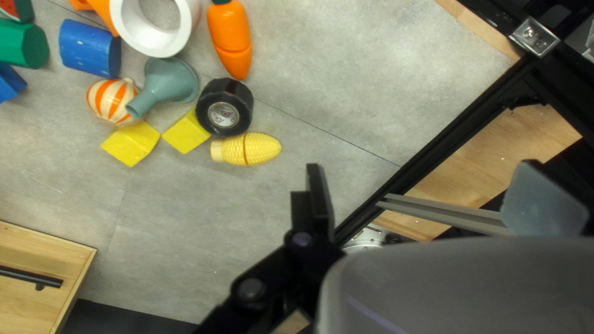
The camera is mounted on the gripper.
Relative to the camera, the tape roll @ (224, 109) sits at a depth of 13 inches.
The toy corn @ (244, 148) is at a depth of 14 inches.
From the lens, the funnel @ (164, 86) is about 13 inches away.
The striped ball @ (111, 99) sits 12 inches from the camera.
